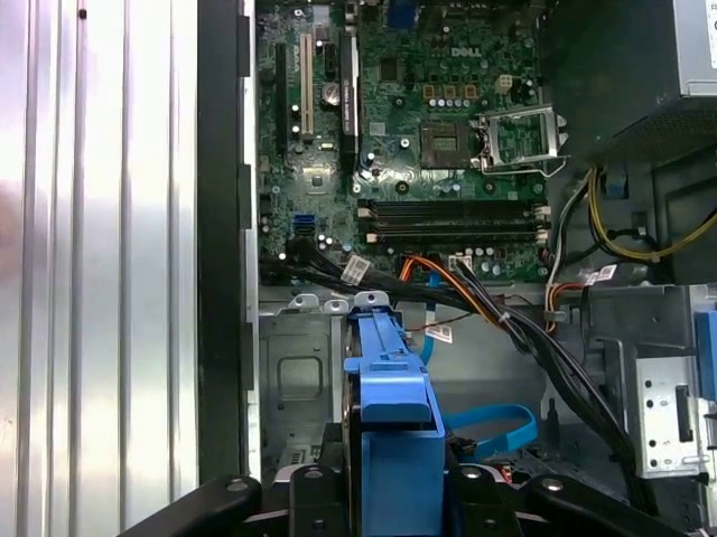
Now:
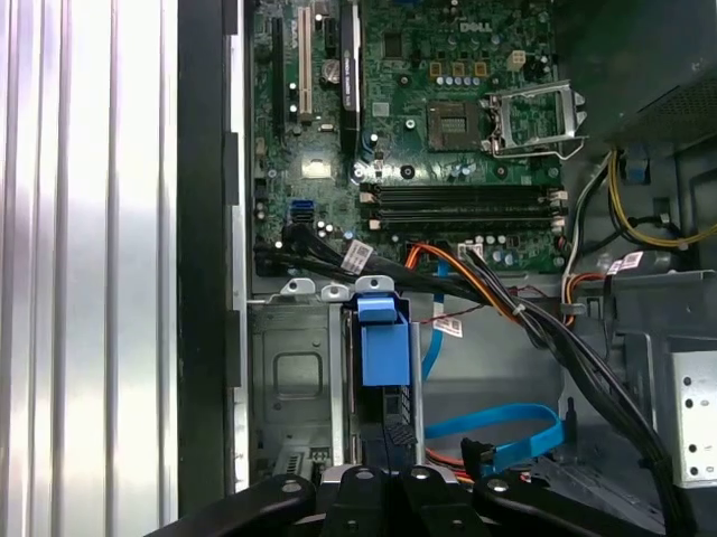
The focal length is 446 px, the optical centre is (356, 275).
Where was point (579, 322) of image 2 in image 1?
[560, 329]
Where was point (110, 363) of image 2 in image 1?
[123, 366]
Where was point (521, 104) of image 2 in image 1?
[508, 124]
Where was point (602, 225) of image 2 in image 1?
[583, 237]
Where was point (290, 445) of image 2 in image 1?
[293, 443]
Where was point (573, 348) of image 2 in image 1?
[552, 354]
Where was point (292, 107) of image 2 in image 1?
[295, 128]
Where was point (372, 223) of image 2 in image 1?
[369, 236]
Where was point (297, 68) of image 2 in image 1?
[299, 91]
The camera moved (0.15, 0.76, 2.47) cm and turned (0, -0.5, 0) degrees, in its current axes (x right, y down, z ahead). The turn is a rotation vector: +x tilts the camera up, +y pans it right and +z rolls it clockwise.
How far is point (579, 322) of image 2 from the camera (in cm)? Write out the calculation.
In image 1: (560, 329)
Lens distortion: small
Without the rotation = (560, 329) rotated by (0, 0.5, 0) degrees = (565, 329)
Shift in x = 565 − 579 = -14 px
Pixels from centre = 565 − 356 = 209 px
Depth = (focal length × move right − pixels from centre × move ahead) / shift = (446 × 0.15 − 209 × 2.47) / (-14) = (66.9 − 516.23) / (-14) = -449.33 / (-14) = 32.1 cm
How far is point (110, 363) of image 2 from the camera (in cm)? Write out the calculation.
In image 1: (123, 366)
Lens distortion: small
Without the rotation = (123, 366) rotated by (0, 0.5, 0) degrees = (128, 366)
Shift in x = 128 − 110 = 18 px
Pixels from centre = 128 − 356 = -228 px
Depth = (focal length × move right − pixels from centre × move ahead) / shift = (446 × 0.15 − (-228) × 2.47) / 18 = (66.9 − (-563.16)) / 18 = 630.06 / 18 = 35.0 cm
